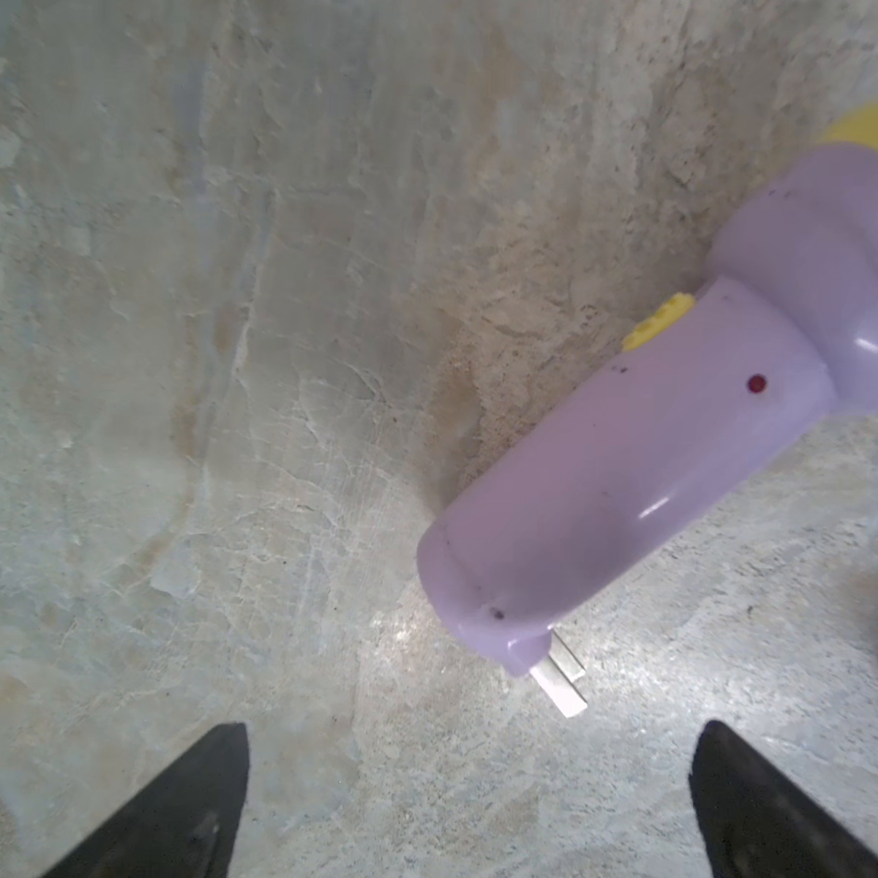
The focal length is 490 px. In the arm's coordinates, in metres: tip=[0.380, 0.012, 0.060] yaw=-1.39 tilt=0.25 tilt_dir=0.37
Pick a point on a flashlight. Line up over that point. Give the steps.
Flashlight: at (661, 472)
Spot straight below the gripper: (479, 605)
Error right in the picture ≈ 0.038 m
Error up in the picture ≈ 0.046 m
Picture right, in the arm's axes = (cos(yaw), sin(yaw)) = (cos(-1.39), sin(-1.39)) = (0.180, -0.984)
Picture up, in the arm's axes = (-sin(yaw), cos(yaw)) = (0.984, 0.180)
Move = error right · picture right + error up · picture up = 0.038 · (0.180, -0.984) + 0.046 · (0.984, 0.180) = (0.052, -0.029) m
Goal = tip + move = (0.380, 0.012) + (0.052, -0.029) = (0.432, -0.017) m
Length of the move = √(0.052² + (-0.029)²) = 0.060 m
Lined up before moving (within 0.02 m)? 0.060 ≥ 0.02, so no
